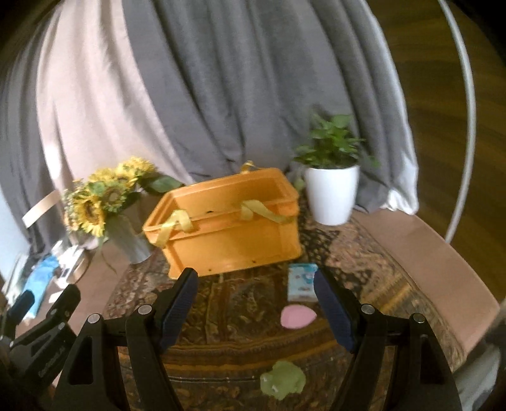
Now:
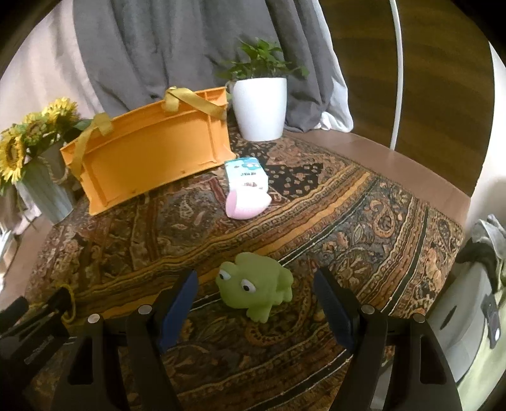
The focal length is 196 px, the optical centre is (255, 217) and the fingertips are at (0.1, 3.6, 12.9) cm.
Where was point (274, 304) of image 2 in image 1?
[289, 393]
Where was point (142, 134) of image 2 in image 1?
[219, 233]
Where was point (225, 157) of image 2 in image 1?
[291, 254]
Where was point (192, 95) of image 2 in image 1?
[265, 210]
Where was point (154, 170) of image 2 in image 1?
[229, 258]
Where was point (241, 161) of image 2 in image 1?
[302, 268]
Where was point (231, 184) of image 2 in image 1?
[289, 296]
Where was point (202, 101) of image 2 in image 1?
[274, 214]
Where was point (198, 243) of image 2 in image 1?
[256, 338]
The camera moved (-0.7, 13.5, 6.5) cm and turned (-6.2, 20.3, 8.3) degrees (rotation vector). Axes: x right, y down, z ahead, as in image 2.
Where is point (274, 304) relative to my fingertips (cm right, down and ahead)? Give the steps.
Match in image 1: (289, 393)
Lens distortion: too large to triangulate
Depth by eye: about 13.7 cm
Right of the camera: about 1.4 cm
Down from the camera: about 6.6 cm
From the fingertips = (right, down, depth) - fingertips = (1.4, 6.6, 13.7) - (0.1, 3.6, 12.9) = (1.3, 3.0, 0.8) cm
Between the fingers? no
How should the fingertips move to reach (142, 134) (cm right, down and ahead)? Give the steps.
Match in image 1: (219, 233)
Lens distortion: too large to triangulate
Depth by eye: about 24.1 cm
Right of the camera: about -17.2 cm
Down from the camera: about -12.5 cm
From the fingertips = (right, down, depth) - fingertips = (-17.2, -12.5, 24.1) - (0.1, 3.6, 12.9) = (-17.3, -16.1, 11.2) cm
Between the fingers? no
